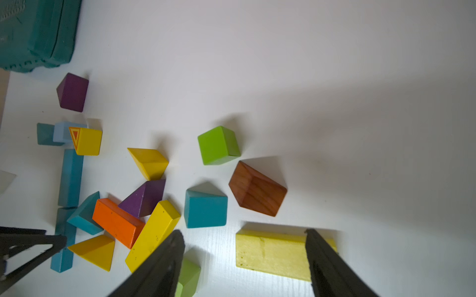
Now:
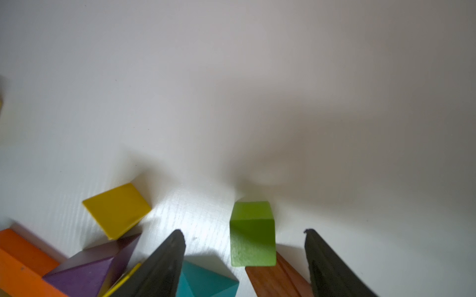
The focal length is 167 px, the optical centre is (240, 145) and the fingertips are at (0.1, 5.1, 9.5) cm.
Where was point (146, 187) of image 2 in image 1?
[165, 150]
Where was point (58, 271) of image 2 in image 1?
[123, 200]
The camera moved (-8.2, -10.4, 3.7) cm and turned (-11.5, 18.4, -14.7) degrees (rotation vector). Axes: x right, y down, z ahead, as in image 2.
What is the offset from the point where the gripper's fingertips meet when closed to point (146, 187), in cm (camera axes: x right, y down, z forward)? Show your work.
Match in image 1: (165, 150)
Lens distortion: small
Corrected for the turn = (165, 150) rotated by (11.5, -18.4, 14.7) degrees = (90, 80)
Parallax in y = 80 - 187 = -107 px
Pixels from centre = 80 - 145 = -65 px
Depth = (focal length * move down - pixels from centre * move ahead) / parallax = (167 * (-10.4) - (-65) * 3.7) / (-107) = (-1736.8 - (-240.5)) / (-107) = -1496.3 / (-107) = 14.0 cm
Right of the camera ~ -7.9 cm
Down from the camera ~ 3.3 cm
From the fingertips = (right, down, depth) - fingertips = (-7.9, 3.3, 14.0) - (0.1, 5.1, 9.5) = (-8.0, -1.8, 4.5) cm
Between the fingers? no
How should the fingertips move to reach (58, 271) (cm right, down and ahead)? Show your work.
Match in image 1: (123, 200)
Lens distortion: small
Corrected for the turn = (123, 200) rotated by (11.5, -18.4, 14.7) degrees = (12, 129)
Parallax in y = 129 - 271 = -142 px
Pixels from centre = 129 - 145 = -16 px
Depth = (focal length * move down - pixels from centre * move ahead) / parallax = (167 * (-10.4) - (-16) * 3.7) / (-142) = (-1736.8 - (-59.2)) / (-142) = -1677.6 / (-142) = 11.8 cm
Right of the camera ~ -12.9 cm
Down from the camera ~ 8.3 cm
From the fingertips = (right, down, depth) - fingertips = (-12.9, 8.3, 11.8) - (0.1, 5.1, 9.5) = (-13.0, 3.2, 2.3) cm
Between the fingers? no
